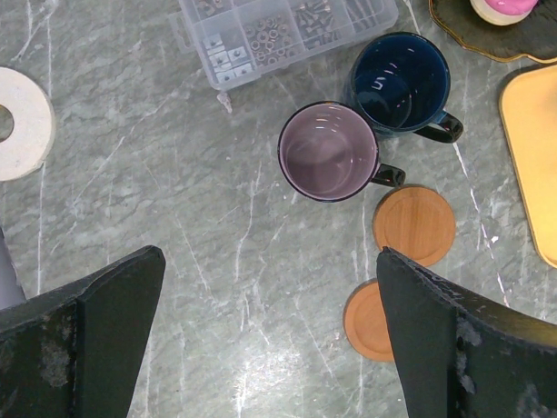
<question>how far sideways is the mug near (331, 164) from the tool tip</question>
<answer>right: 56 mm</answer>
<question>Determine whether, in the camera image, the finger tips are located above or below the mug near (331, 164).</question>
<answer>below</answer>
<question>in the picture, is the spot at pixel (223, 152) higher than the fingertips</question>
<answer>yes</answer>
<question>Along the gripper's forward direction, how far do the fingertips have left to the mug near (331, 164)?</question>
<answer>roughly 223 mm</answer>
